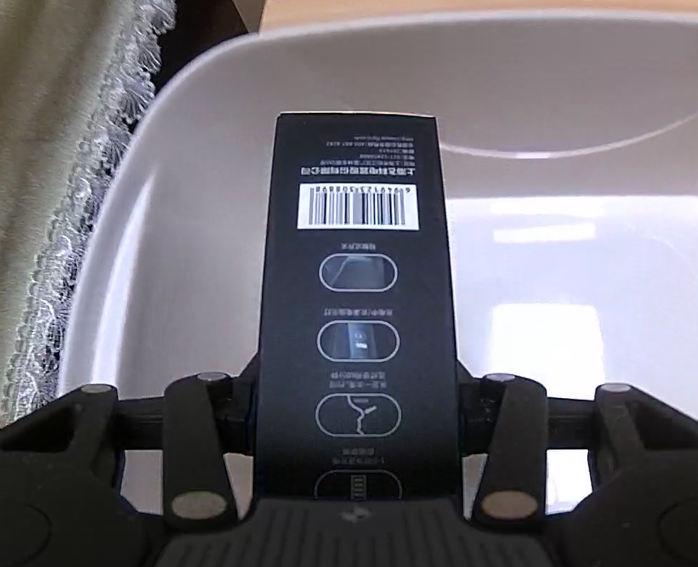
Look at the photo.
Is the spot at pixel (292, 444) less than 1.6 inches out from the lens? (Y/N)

N

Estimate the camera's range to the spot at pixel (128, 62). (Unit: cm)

40.6 centimetres or so.

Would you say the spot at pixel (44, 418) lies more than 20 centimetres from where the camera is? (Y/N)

N

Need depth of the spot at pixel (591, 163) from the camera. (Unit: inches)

Estimated at 8.1 inches.

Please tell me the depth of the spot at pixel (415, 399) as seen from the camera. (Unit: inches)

Maybe 4.0 inches.

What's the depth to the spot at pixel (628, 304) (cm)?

I'd say 21.2 centimetres.

